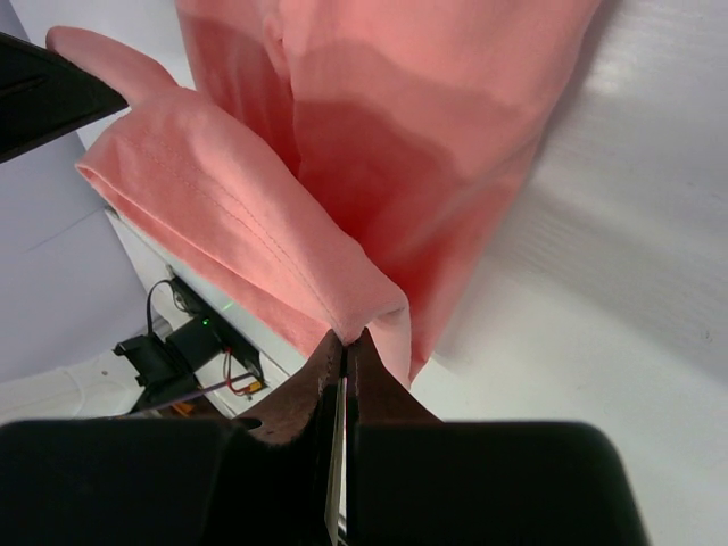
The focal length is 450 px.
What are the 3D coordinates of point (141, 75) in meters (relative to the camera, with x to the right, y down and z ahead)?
(-0.107, -0.095, 0.211)

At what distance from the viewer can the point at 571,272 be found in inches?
6.86

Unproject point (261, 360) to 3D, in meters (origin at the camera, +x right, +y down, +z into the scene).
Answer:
(-0.136, 0.108, 0.583)

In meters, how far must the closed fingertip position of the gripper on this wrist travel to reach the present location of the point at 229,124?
0.088

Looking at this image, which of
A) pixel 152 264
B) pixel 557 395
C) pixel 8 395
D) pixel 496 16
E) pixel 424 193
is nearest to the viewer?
pixel 496 16

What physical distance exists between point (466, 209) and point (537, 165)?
0.035 metres

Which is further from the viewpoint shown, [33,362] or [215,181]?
[33,362]

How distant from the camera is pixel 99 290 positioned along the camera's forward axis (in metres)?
0.806

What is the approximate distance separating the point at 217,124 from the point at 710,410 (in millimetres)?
210

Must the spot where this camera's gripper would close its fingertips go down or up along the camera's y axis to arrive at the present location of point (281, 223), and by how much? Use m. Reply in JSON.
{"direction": "up", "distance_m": 0.036}

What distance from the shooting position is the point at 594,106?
0.442 ft

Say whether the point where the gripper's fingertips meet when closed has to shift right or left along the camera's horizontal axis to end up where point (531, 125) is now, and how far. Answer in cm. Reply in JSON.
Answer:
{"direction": "right", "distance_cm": 6.0}

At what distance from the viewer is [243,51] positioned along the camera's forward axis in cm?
23.5

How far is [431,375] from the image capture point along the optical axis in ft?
0.978

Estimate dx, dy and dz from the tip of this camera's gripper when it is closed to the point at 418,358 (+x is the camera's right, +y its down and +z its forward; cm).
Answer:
(3.2, 2.4, 8.7)

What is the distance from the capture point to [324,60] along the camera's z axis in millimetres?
192

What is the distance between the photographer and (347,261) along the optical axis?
0.462 feet

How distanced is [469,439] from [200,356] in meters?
0.614

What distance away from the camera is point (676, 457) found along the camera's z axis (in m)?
0.191

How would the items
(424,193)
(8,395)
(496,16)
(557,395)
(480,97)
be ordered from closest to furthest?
1. (496,16)
2. (480,97)
3. (424,193)
4. (557,395)
5. (8,395)

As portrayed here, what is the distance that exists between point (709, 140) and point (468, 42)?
7.5 centimetres

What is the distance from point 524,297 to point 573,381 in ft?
0.158

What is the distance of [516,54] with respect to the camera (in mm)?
136

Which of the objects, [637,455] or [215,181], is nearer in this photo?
[215,181]

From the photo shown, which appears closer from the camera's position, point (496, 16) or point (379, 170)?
point (496, 16)

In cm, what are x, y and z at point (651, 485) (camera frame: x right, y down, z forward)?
(13.5, 9.9, 21.1)

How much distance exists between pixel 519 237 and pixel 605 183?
4.3cm
